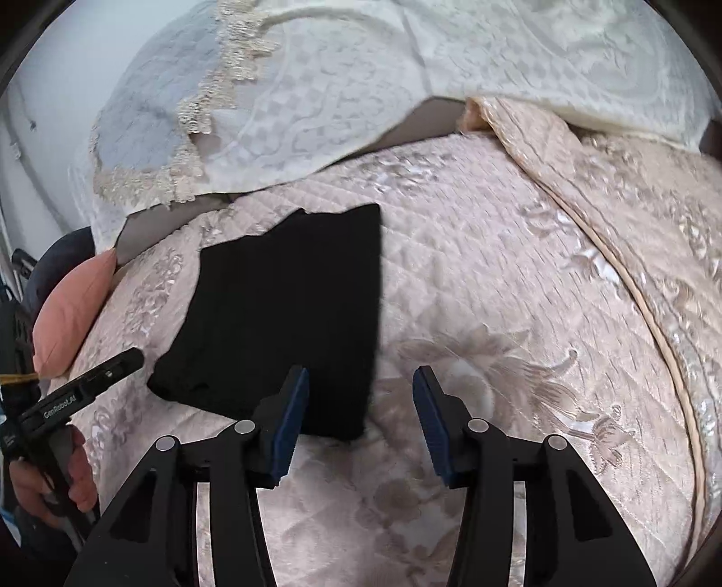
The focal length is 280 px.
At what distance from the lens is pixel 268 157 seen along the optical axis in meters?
0.43

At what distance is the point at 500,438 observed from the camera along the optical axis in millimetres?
69

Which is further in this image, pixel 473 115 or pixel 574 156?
pixel 473 115

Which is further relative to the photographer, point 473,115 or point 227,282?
point 473,115

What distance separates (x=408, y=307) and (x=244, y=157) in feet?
1.49

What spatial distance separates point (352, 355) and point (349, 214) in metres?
0.15

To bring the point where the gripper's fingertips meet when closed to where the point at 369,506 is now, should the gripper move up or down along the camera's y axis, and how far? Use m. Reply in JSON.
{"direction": "down", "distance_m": 0.068}

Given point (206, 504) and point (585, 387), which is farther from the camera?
point (206, 504)

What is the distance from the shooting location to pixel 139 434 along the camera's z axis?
0.19m

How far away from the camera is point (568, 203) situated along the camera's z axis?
0.19 m

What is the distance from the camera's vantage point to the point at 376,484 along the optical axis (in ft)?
0.40

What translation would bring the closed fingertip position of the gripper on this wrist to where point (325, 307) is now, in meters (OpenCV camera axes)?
(-0.026, -0.033, 0.074)

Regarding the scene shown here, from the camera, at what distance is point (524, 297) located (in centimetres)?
15.9

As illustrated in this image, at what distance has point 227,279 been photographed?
273mm

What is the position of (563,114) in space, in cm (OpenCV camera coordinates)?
(32.4, -29.9, 27.2)

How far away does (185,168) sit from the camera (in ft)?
1.56

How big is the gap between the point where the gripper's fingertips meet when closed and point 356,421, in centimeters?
3.6

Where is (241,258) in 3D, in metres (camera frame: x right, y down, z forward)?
(-0.130, -0.048, 0.285)

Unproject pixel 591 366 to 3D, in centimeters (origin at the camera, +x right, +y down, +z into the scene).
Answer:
(13.0, 3.6, 11.2)

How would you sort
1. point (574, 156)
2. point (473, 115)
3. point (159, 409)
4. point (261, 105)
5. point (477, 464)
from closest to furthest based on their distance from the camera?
point (477, 464) < point (159, 409) < point (574, 156) < point (473, 115) < point (261, 105)

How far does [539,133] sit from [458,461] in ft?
1.26

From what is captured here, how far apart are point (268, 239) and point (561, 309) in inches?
11.12

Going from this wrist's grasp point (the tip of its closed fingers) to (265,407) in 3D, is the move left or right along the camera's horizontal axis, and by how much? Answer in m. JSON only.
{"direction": "left", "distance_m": 0.034}

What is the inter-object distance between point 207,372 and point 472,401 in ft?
0.67

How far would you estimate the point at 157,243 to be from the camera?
617 mm

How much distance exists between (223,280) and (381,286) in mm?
176

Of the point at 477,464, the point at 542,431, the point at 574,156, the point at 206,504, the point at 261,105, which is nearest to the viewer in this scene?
the point at 477,464
